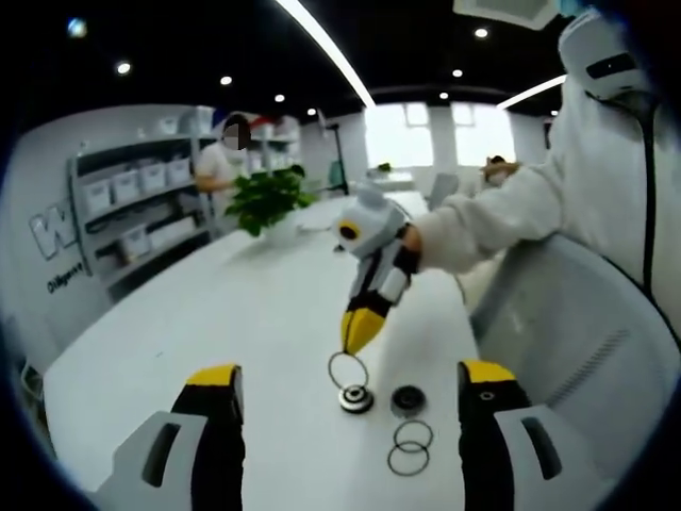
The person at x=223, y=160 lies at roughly 126.0 centimeters from the camera.
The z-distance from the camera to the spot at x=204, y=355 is 33.9 centimeters.
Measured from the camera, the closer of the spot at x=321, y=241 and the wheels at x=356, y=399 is the wheels at x=356, y=399.
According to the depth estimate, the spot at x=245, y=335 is 38.9 centimeters from the camera.
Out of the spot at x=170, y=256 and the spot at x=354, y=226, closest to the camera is the spot at x=354, y=226.
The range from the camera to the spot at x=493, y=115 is 370.4 centimeters.
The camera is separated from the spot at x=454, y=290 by 43.6 centimeters.
